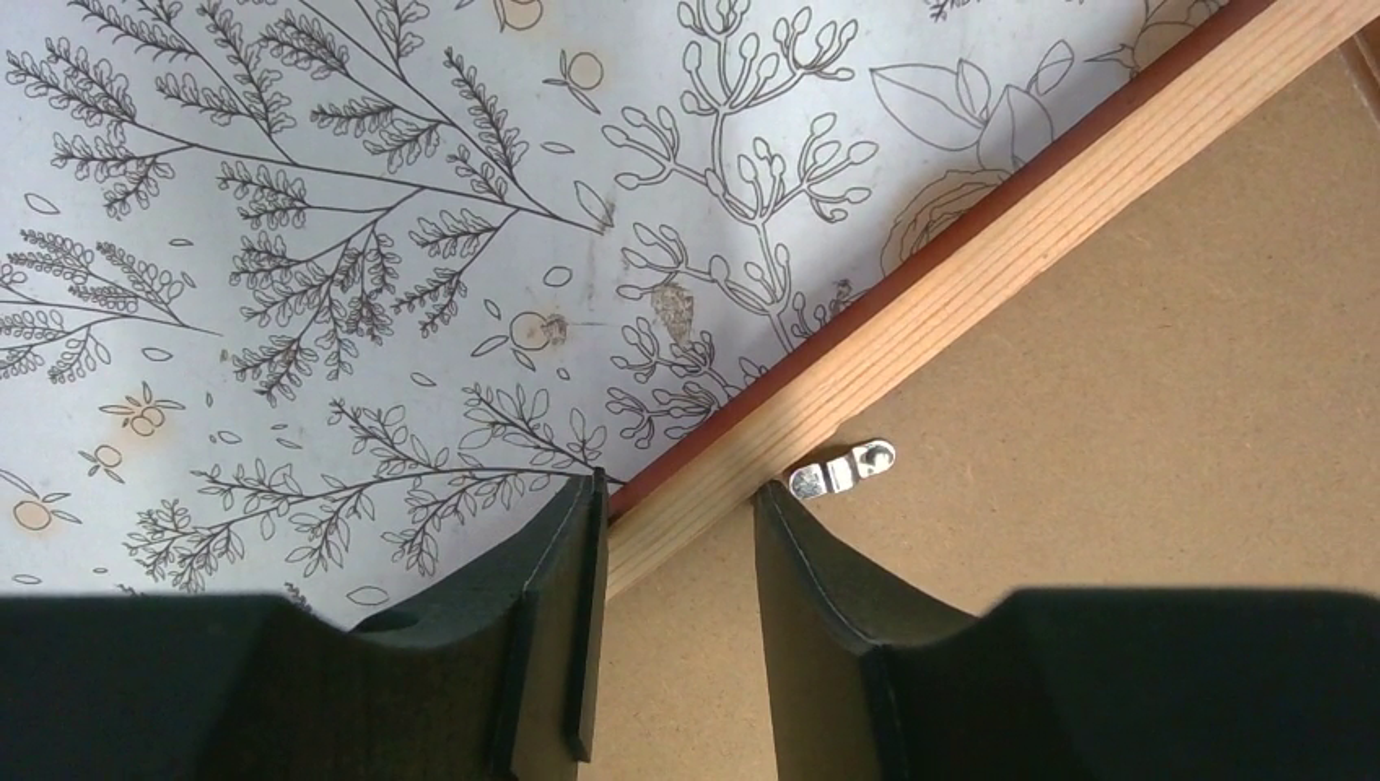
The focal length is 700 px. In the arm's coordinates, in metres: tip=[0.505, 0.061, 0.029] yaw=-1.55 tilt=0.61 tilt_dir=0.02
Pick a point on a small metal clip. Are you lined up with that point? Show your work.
Small metal clip: at (821, 479)
Going straight down, the gripper lands at: (683, 486)
Offset right in the picture ≈ 0.029 m
Offset up in the picture ≈ 0.002 m
Picture right, in the arm's axes = (cos(yaw), sin(yaw)) = (cos(-1.55), sin(-1.55)) = (0.021, -1.000)
Picture up, in the arm's axes = (-sin(yaw), cos(yaw)) = (1.000, 0.021)
Move = offset right × picture right + offset up × picture up = 0.029 × (0.021, -1.000) + 0.002 × (1.000, 0.021) = (0.003, -0.029) m
Target = tip + move = (0.505, 0.061) + (0.003, -0.029) = (0.508, 0.032) m
Length of the move = √(0.003² + (-0.029)²) = 0.029 m
Lined up (within 0.02 m)? 0.029 ≥ 0.02, so no
